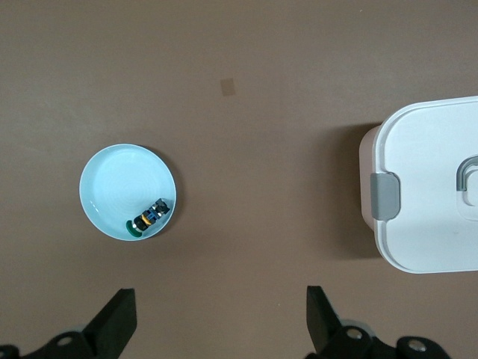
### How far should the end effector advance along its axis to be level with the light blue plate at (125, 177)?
Roughly 0.392 m

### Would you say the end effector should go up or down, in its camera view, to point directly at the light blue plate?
Up

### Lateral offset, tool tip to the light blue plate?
Left 0.213 m

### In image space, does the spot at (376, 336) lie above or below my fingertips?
Below

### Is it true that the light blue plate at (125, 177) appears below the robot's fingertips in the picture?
No

